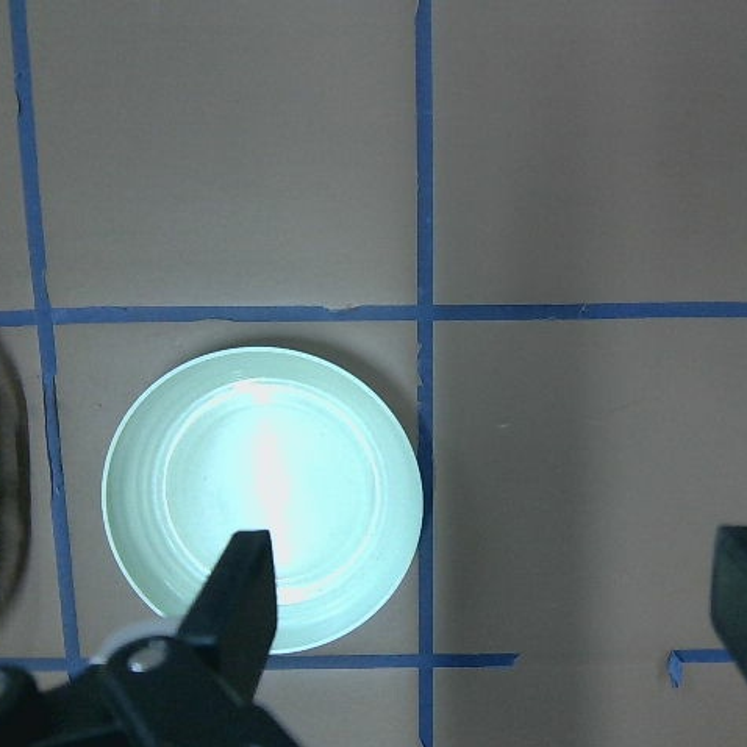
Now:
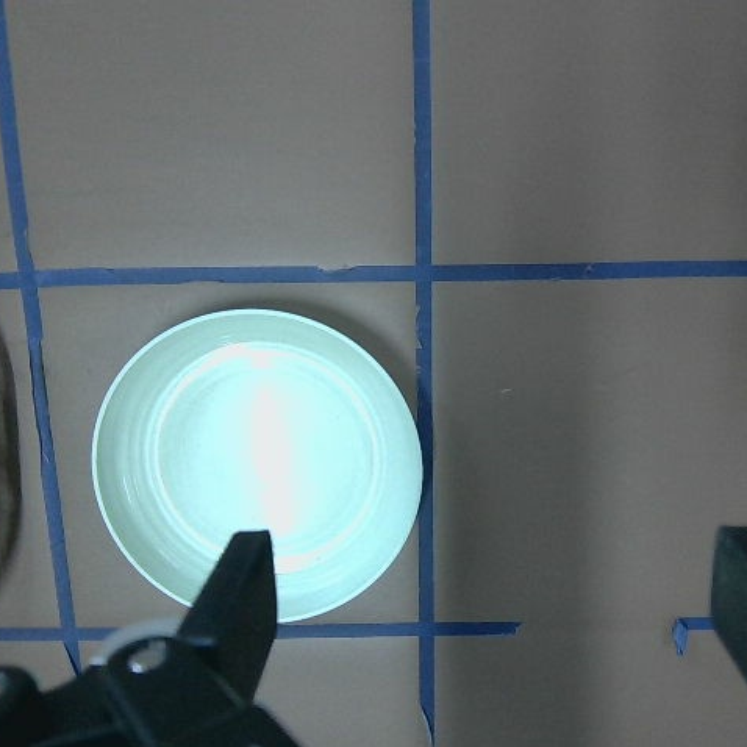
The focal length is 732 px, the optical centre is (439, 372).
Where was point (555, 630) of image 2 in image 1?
[552, 662]
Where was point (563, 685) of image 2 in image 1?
[560, 717]
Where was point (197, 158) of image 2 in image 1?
[209, 203]
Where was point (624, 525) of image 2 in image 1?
[619, 558]
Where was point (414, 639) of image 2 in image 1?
[414, 671]
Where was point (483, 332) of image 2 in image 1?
[482, 369]
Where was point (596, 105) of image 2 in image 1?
[589, 155]
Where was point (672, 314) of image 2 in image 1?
[664, 353]
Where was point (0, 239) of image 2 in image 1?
[19, 279]
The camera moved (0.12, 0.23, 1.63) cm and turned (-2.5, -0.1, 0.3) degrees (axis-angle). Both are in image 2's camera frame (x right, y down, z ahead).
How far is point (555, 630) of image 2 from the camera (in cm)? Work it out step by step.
In image 1: (552, 662)
Lens distortion: small
Without the rotation = (552, 662) rotated by (2.5, 0.1, -0.3) degrees = (553, 625)
Disparity in y = 625 - 630 = -5 px, too small to triangulate
Depth by eye ≈ 48.9 cm
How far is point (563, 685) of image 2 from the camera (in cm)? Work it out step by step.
In image 1: (560, 717)
Lens distortion: small
Without the rotation = (560, 717) rotated by (2.5, 0.1, -0.3) degrees = (561, 678)
Disparity in y = 678 - 685 = -7 px, too small to triangulate
Depth by eye ≈ 49.7 cm
